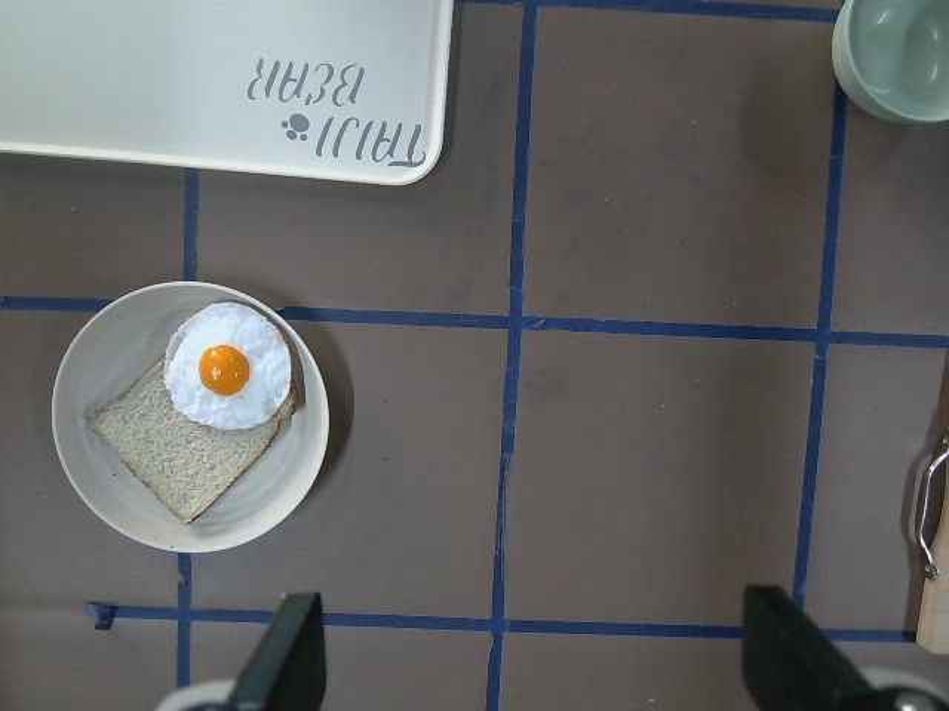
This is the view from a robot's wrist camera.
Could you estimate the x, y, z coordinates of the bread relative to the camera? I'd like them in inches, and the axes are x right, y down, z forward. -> -8.4, 3.1, 20.0
